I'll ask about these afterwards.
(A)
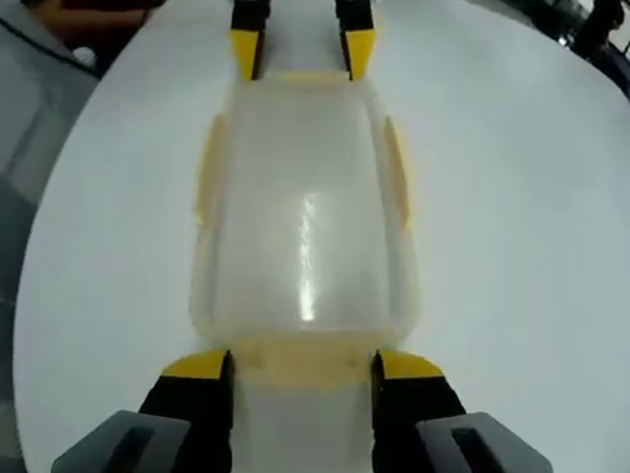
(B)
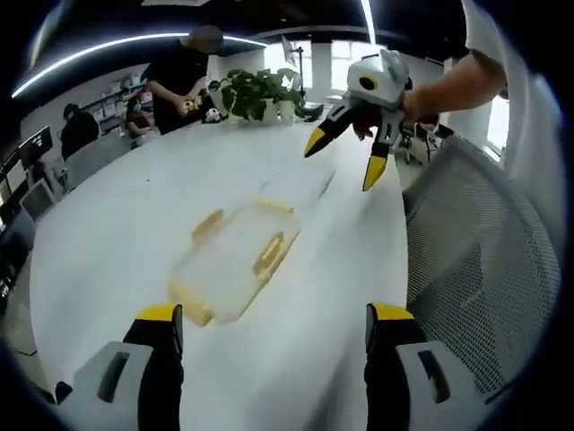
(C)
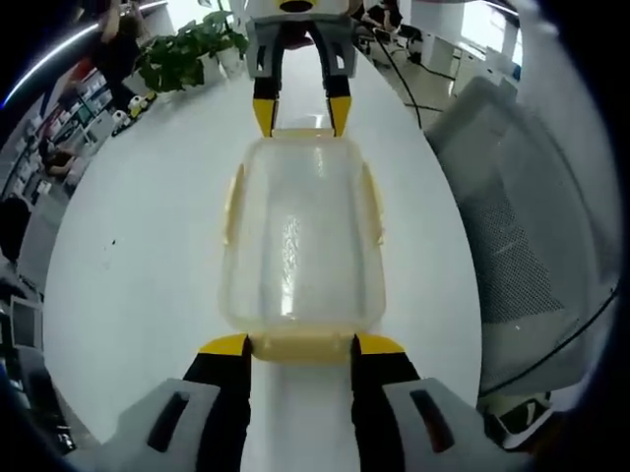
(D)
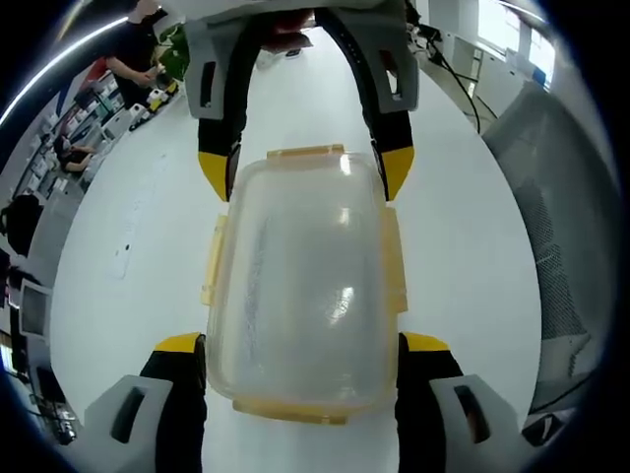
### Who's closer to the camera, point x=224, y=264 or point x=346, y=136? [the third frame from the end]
Point x=224, y=264.

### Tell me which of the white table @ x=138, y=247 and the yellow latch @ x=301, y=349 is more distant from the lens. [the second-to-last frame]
The white table.

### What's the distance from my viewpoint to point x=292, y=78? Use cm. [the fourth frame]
Around 39.2 cm.

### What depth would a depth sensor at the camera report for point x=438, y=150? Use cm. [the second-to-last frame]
Around 30.0 cm.

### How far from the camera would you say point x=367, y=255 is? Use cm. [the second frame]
Around 21.7 cm.

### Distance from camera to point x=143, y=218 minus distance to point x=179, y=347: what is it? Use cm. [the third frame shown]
Around 9.0 cm.

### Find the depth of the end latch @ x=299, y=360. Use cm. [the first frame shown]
Around 12.1 cm.

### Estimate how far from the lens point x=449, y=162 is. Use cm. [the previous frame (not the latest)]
Around 28.7 cm.

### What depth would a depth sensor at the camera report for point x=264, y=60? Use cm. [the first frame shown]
Around 20.2 cm.

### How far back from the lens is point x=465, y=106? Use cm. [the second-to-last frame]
Around 21.6 cm.

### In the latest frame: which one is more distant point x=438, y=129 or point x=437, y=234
Point x=438, y=129.

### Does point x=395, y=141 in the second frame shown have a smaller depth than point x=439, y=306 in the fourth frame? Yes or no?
No.

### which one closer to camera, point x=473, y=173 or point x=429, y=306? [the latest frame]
Point x=429, y=306.

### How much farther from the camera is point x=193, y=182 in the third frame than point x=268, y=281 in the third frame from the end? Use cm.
10.2 cm.

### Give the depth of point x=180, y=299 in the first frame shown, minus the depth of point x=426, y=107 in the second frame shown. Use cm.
-8.3 cm.

